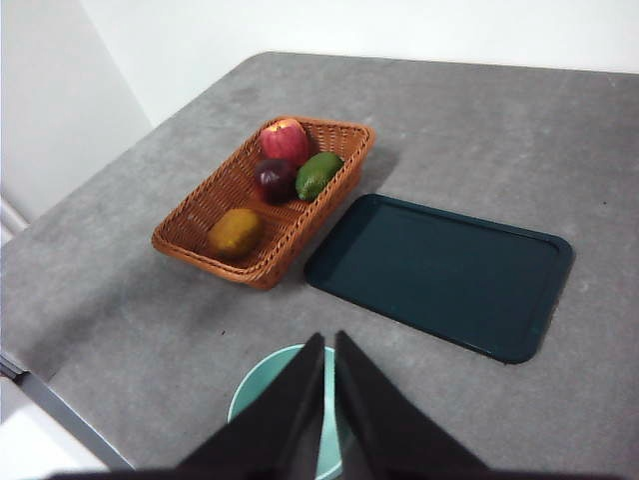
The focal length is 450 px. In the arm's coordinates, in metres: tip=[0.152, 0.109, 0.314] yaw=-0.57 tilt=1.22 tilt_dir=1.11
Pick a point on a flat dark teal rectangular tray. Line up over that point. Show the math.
Flat dark teal rectangular tray: pixel (439, 273)
Going straight down, the gripper lands: below the image
Error right in the image ≈ 0.050 m
Error up in the image ≈ 0.273 m
Image right, in the arm's axes = (cos(yaw), sin(yaw)) = (cos(-0.57), sin(-0.57)) = (0.842, -0.540)
Image up, in the arm's axes = (-sin(yaw), cos(yaw)) = (0.540, 0.842)
Move = error right * image right + error up * image up = 0.050 * (0.842, -0.540) + 0.273 * (0.540, 0.842) = (0.190, 0.203) m
Goal = tip + move = (0.152, 0.109) + (0.190, 0.203) = (0.342, 0.312) m
Length of the move = sqrt(0.190^2 + 0.203^2) = 0.278 m
Lined up already (within 0.02 m)? 0.278 >= 0.02, so no
